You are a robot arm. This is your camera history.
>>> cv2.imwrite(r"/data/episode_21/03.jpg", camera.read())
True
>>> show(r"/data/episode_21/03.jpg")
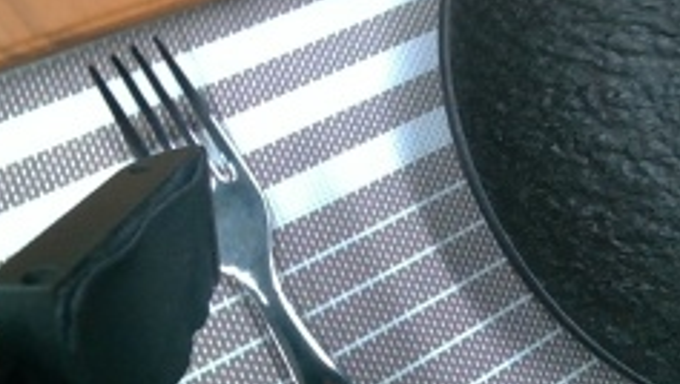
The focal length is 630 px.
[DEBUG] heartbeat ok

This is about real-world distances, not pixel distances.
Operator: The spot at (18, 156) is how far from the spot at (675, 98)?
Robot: 18.7 cm
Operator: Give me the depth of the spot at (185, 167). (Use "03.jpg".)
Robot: 9.1 cm
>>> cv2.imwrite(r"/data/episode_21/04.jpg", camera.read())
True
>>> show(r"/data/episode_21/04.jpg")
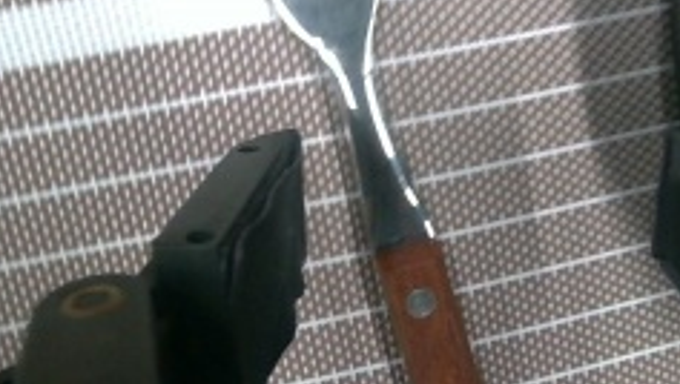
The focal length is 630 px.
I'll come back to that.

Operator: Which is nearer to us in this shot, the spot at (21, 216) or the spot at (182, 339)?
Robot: the spot at (182, 339)
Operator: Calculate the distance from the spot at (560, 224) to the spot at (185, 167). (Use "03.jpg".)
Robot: 11.0 cm
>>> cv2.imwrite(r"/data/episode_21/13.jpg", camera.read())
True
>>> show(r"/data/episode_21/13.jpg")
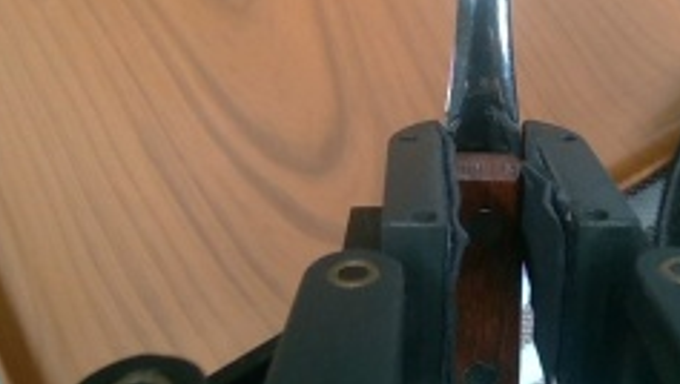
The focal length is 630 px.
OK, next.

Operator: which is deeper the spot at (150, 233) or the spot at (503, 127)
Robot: the spot at (150, 233)
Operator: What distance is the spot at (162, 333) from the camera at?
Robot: 22.0 cm
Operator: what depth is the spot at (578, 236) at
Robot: 7.2 cm
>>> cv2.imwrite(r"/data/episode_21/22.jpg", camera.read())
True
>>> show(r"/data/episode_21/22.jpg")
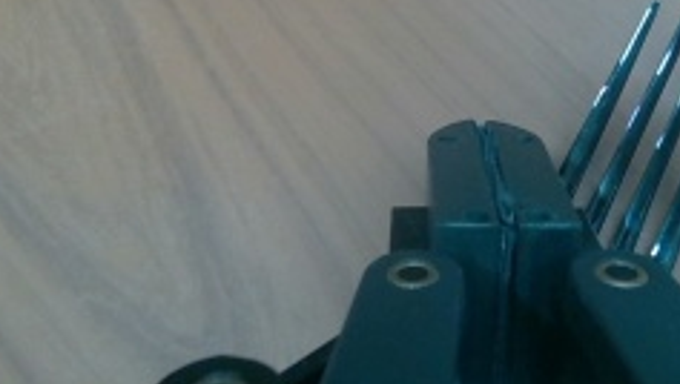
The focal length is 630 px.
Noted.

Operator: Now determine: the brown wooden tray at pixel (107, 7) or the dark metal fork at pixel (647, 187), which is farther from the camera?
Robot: the brown wooden tray
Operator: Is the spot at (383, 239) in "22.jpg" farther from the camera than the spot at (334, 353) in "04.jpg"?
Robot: no
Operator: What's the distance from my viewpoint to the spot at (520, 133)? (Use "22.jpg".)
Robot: 10.0 cm
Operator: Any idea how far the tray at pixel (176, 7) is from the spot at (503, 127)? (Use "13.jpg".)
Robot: 17.1 cm
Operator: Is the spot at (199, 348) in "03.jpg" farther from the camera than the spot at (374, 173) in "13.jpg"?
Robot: no
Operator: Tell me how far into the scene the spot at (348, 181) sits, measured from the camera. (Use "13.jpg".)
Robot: 21.6 cm
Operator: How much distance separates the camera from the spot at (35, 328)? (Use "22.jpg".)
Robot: 12.7 cm
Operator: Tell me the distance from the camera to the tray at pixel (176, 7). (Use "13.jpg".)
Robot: 23.0 cm
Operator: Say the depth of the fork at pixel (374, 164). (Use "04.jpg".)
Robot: 12.7 cm
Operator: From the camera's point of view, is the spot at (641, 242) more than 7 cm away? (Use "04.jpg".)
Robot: yes
